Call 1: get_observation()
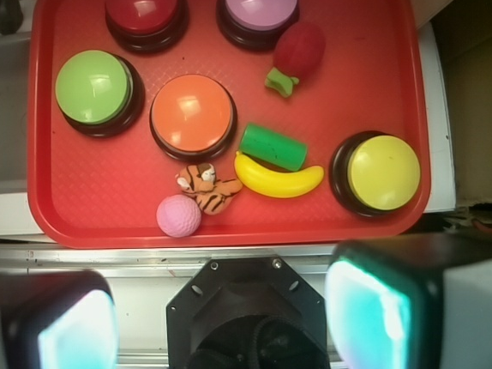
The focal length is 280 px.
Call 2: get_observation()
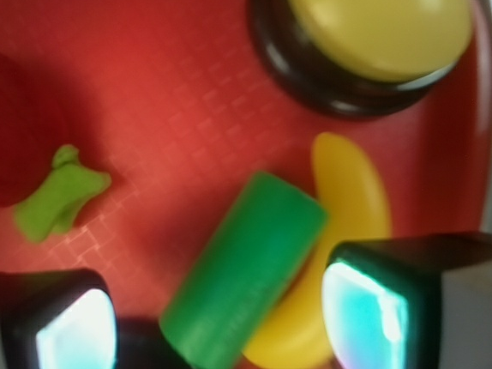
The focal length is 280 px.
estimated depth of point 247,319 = 8.6 cm
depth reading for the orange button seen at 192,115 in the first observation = 25.6 cm
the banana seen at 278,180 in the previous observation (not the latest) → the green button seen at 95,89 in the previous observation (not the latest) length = 19.3 cm
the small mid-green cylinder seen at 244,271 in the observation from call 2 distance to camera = 8.6 cm
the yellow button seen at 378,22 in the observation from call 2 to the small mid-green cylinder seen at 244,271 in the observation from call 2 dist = 8.6 cm
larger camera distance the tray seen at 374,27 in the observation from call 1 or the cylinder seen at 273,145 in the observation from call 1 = The tray
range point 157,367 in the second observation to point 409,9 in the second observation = 15.4 cm
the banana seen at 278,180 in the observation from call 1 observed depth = 27.3 cm
